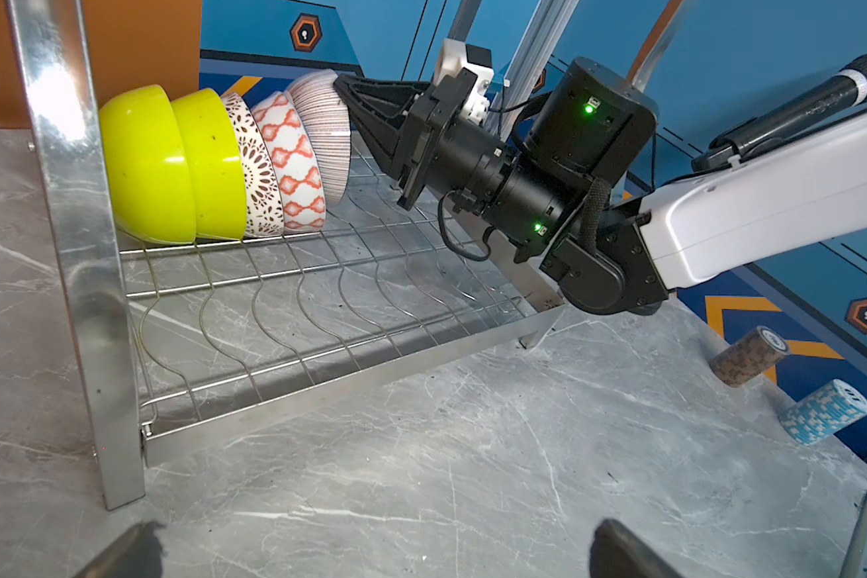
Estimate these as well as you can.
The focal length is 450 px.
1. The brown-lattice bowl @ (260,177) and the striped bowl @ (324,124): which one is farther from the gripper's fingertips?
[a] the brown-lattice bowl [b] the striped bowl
b
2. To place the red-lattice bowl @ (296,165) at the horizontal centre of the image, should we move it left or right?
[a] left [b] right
b
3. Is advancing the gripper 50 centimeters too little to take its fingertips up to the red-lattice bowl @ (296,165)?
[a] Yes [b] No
b
